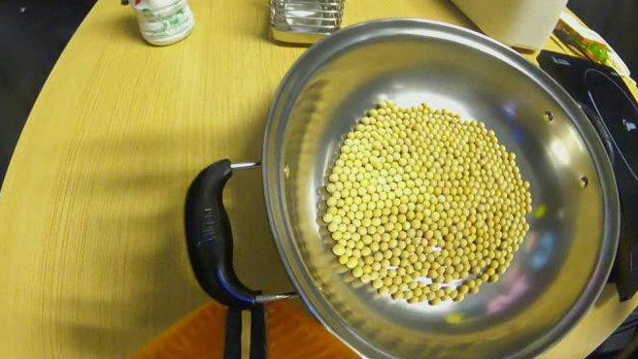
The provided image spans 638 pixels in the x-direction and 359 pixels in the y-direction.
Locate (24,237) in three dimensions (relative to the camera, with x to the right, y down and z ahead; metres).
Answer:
(-0.229, 0.063, 0.162)

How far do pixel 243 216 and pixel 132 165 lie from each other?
0.10 metres

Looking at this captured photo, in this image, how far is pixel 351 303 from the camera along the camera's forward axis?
0.17 metres

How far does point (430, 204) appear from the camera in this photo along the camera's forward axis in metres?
0.22

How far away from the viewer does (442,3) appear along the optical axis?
403 millimetres

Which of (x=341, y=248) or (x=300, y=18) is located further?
(x=300, y=18)

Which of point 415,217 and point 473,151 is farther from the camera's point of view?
point 473,151

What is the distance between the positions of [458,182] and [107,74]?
356 millimetres

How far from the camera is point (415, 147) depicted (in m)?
0.24

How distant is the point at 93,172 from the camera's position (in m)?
0.20

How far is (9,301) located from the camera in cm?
13.3

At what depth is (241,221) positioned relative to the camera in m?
0.21

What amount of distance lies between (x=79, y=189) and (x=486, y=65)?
0.36 metres

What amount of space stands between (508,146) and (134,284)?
0.33 metres

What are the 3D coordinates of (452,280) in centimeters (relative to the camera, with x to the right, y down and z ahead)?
(9.7, 8.0, 19.4)

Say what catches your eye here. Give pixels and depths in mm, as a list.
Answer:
- bench (90, 187): 196 mm
- pot (440, 196): 224 mm

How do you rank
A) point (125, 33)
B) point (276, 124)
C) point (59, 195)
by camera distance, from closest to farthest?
1. point (276, 124)
2. point (59, 195)
3. point (125, 33)

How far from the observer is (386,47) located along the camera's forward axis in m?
0.21
